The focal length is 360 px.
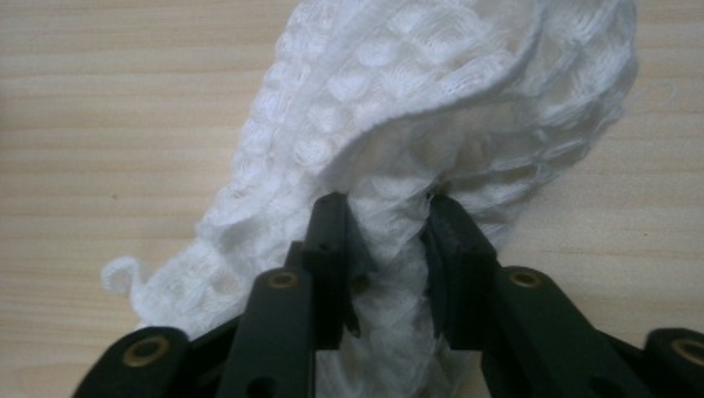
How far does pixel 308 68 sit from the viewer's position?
0.098m

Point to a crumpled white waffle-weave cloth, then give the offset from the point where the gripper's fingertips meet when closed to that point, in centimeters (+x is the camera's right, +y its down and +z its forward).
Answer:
[432, 125], offset (1.0, -2.3, -2.9)

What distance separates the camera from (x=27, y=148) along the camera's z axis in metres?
0.145

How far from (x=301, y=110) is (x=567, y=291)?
9.3cm

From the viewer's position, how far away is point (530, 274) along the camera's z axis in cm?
7.1

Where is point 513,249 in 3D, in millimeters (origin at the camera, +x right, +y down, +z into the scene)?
(47, 15, 104)

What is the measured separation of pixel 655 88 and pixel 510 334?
0.346 feet

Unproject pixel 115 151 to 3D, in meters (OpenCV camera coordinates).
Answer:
(-0.091, -0.018, 0.138)

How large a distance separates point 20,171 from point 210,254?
105 mm

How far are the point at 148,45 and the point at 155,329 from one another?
12.8 cm

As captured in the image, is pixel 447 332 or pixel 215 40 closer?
pixel 447 332

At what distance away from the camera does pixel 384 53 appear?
0.083 meters

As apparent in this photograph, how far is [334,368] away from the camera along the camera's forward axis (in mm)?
87

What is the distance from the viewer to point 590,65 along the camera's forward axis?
0.249 ft

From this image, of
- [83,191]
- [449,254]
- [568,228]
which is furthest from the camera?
[83,191]

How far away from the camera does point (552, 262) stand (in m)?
0.109

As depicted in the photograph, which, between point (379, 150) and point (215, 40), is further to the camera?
point (215, 40)

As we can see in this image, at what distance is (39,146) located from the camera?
0.144 meters
